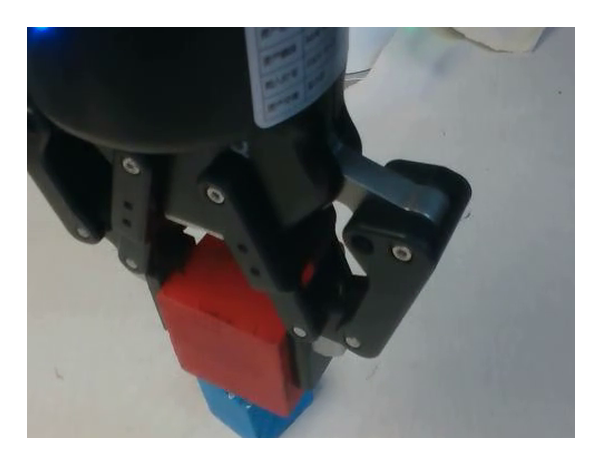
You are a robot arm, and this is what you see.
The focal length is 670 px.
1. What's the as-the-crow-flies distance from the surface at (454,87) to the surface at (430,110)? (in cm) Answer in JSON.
{"value_cm": 4.8}
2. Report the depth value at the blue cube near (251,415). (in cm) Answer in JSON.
{"value_cm": 40.2}
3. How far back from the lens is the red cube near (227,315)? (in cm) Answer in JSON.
{"value_cm": 20.9}
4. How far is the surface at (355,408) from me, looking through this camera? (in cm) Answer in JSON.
{"value_cm": 44.3}
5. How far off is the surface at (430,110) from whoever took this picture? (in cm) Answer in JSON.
{"value_cm": 68.5}
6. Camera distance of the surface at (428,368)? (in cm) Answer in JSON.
{"value_cm": 45.7}
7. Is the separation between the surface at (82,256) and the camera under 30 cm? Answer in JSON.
{"value": false}
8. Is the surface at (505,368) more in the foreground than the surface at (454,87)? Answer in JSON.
{"value": true}
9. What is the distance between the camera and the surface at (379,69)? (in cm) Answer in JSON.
{"value_cm": 72.7}
